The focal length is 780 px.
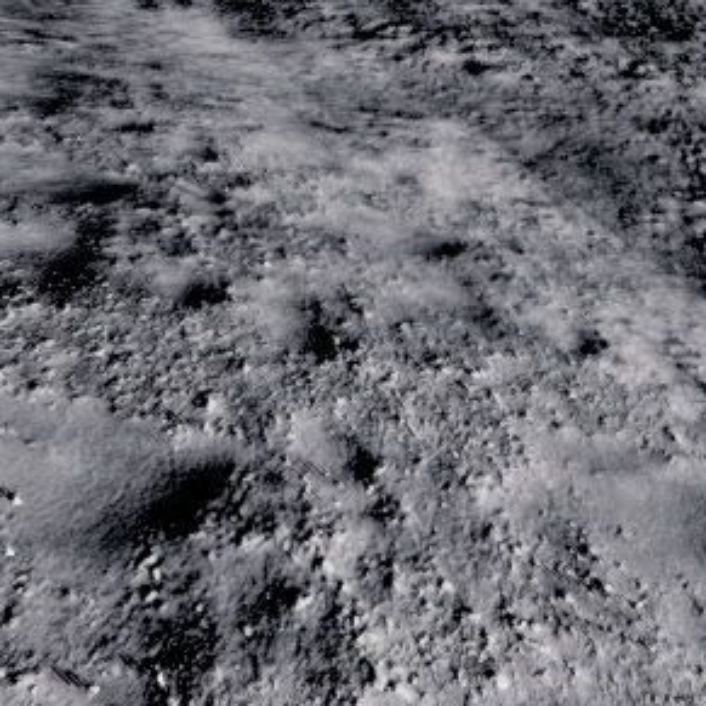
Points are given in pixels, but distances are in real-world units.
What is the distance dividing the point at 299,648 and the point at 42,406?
2.01 m

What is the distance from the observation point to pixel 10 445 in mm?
4322

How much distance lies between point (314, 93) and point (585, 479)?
1038 centimetres

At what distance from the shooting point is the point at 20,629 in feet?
11.6

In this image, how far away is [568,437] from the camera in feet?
22.1

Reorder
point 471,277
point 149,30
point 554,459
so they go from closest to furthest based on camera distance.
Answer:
point 554,459 < point 471,277 < point 149,30

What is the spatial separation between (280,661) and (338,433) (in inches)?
73.7

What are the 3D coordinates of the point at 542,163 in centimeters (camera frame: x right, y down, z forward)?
(343, -360, 1510)

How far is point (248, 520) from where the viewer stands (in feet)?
15.2

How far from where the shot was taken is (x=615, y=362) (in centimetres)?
827

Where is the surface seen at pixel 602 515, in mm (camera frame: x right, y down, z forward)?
(1613, 1027, 6047)

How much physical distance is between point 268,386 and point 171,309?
1063mm

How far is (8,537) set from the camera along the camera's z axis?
3.86 metres

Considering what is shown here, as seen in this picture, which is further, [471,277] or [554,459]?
[471,277]

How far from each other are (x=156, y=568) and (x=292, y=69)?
13713 millimetres

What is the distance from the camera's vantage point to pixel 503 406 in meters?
6.77

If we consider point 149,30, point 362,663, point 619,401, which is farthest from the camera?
point 149,30

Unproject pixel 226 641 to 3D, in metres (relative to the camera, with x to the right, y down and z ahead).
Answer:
(-0.63, 1.34, 3.96)

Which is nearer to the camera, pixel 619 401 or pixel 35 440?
pixel 35 440

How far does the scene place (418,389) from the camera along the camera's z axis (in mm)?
6498

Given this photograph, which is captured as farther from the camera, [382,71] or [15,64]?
[382,71]

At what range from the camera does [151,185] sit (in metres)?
8.07

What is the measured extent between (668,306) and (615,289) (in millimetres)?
695
